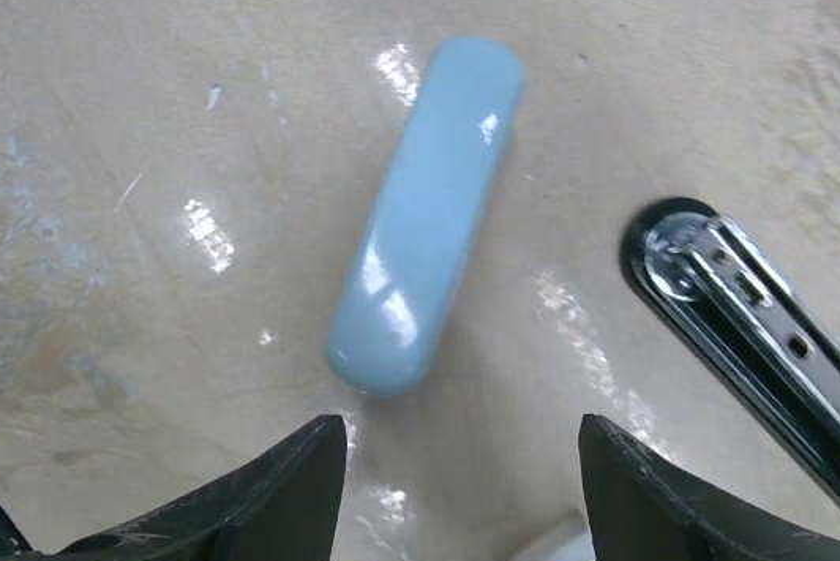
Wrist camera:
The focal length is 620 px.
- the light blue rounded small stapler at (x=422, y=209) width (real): 3 centimeters
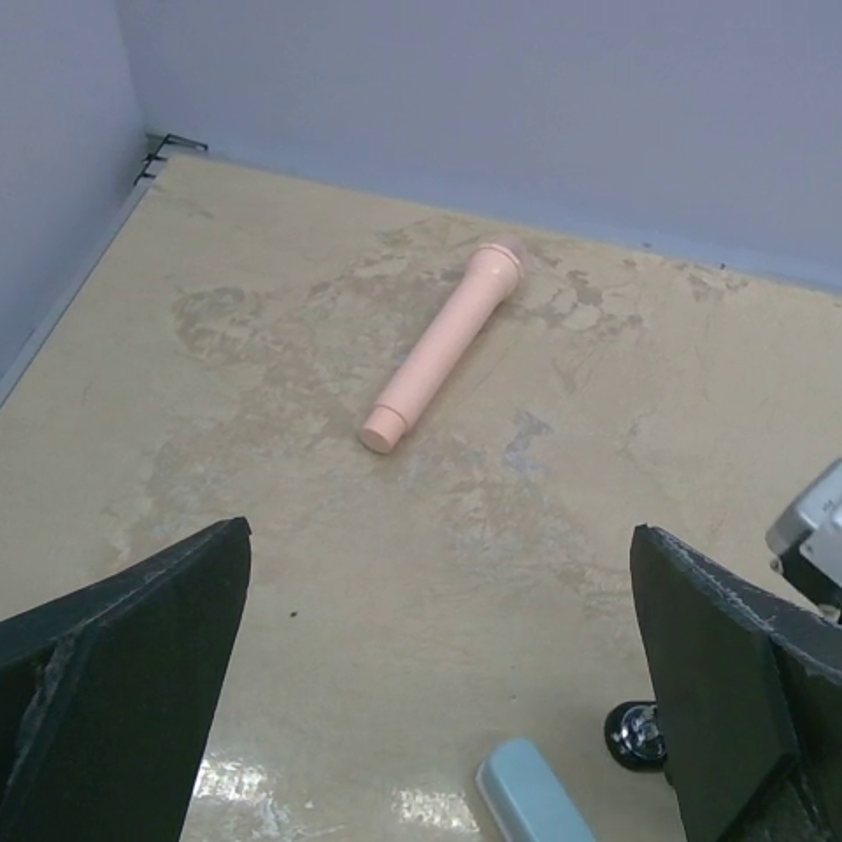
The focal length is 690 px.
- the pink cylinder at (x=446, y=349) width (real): 3 centimeters
